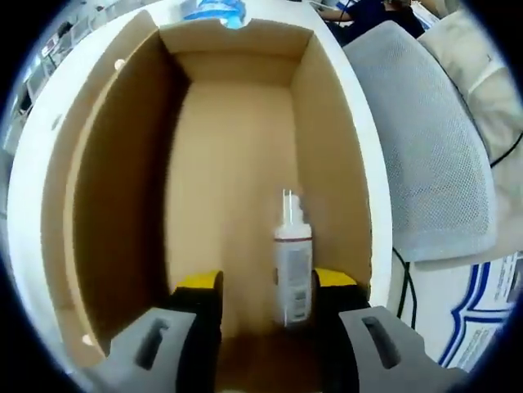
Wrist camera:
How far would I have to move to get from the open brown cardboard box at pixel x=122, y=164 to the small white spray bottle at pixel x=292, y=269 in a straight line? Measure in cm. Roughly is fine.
15 cm

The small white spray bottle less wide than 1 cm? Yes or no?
no

